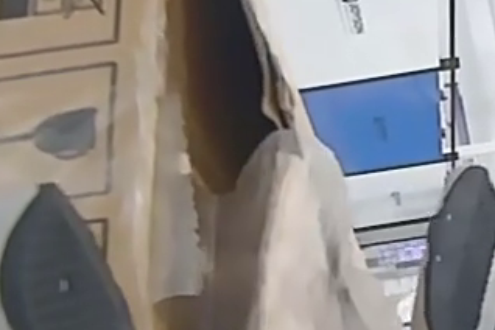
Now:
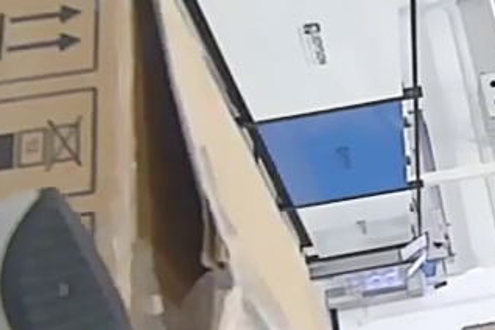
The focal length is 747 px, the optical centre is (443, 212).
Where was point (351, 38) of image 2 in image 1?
[388, 7]
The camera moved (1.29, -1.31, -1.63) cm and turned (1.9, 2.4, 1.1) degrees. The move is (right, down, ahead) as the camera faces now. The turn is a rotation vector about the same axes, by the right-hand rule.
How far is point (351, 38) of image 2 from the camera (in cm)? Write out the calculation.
Match in image 1: (388, 7)
Lens distortion: small
With the camera's turn undone = (388, 7) rotated by (-1.9, -2.4, -1.1) degrees = (353, 34)
Disparity in y = 34 - 38 = -4 px, too small to triangulate
Estimated depth ≈ 353.0 cm
